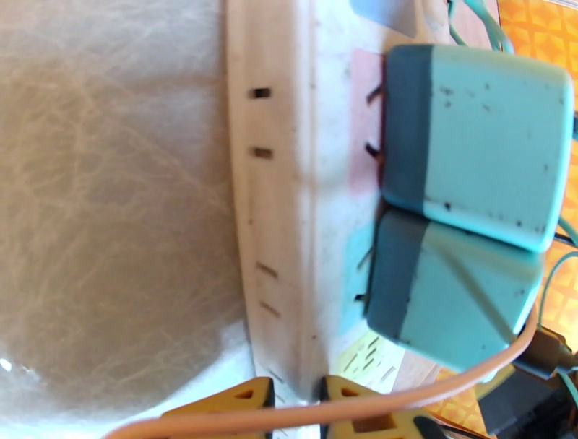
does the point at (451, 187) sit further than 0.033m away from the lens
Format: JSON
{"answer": true}
